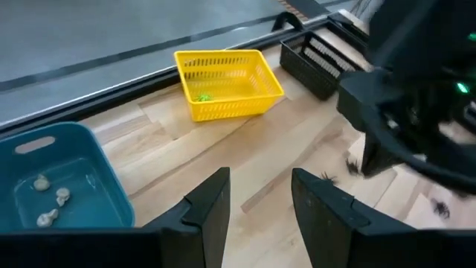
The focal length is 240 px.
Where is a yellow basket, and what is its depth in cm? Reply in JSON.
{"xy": [226, 82], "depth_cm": 44.1}
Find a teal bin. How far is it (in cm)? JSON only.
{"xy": [60, 179], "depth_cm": 27.8}
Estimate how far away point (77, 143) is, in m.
0.28
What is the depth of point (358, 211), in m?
0.07
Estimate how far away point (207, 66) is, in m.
0.41
